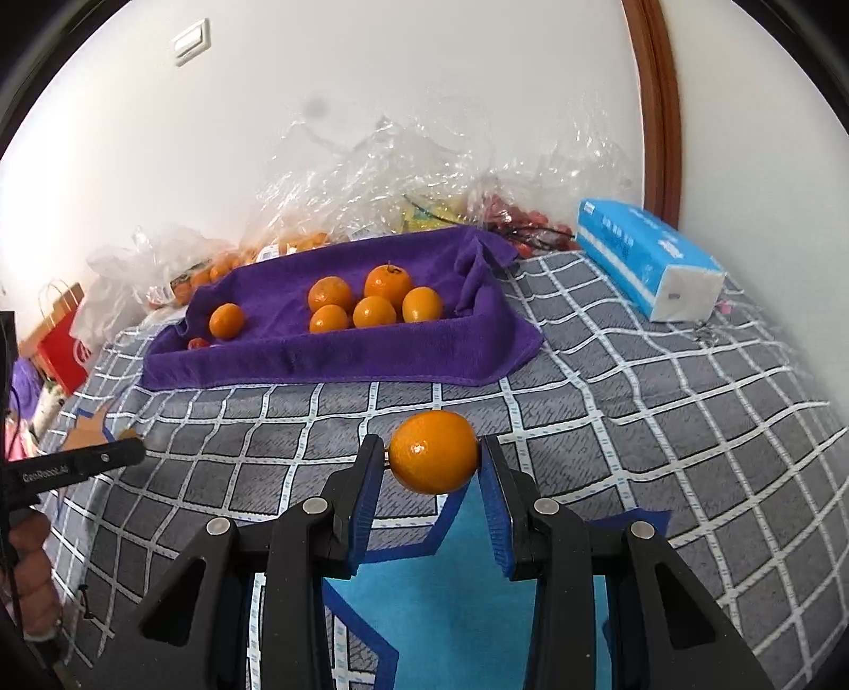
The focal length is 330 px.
Which way would you flick the blue tissue pack, right or left from the camera's view, to widen its gap to the large orange located at (434, 446)?
[A] left
[B] right

[B] right

Setting something down next to the blue tissue pack but not between the blue tissue pack and the large orange located at (434, 446), which side of the blue tissue pack should it go, left or right?
[A] left
[B] right

[B] right

Taking image rows numbered from the bottom, is the row of the blue tissue pack minus the row of the large orange located at (434, 446) negative or positive?
[A] positive
[B] negative

[A] positive

If the two were slid sideways, each keeping its distance from the camera, until they overlapped in the picture, which of the large orange located at (434, 446) or the blue tissue pack would be partly hidden?
[A] the blue tissue pack
[B] the large orange

[A] the blue tissue pack

Assuming the blue tissue pack and the large orange located at (434, 446) were identical in real size, which would cover fewer pixels, the large orange located at (434, 446) or the blue tissue pack?
[A] the large orange
[B] the blue tissue pack

[B] the blue tissue pack

